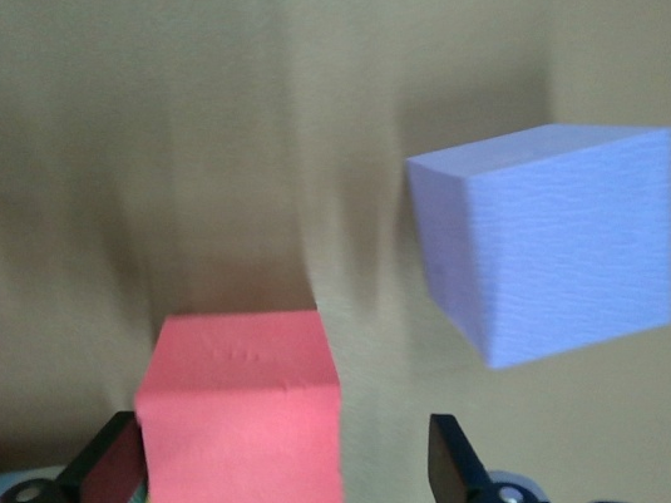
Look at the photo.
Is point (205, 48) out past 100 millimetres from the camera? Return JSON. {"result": true}
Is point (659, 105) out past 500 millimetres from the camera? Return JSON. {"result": false}
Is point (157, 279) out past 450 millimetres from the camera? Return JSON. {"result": false}
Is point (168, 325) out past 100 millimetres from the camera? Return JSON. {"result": true}
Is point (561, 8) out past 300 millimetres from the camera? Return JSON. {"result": false}
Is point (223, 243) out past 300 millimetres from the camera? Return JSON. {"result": false}
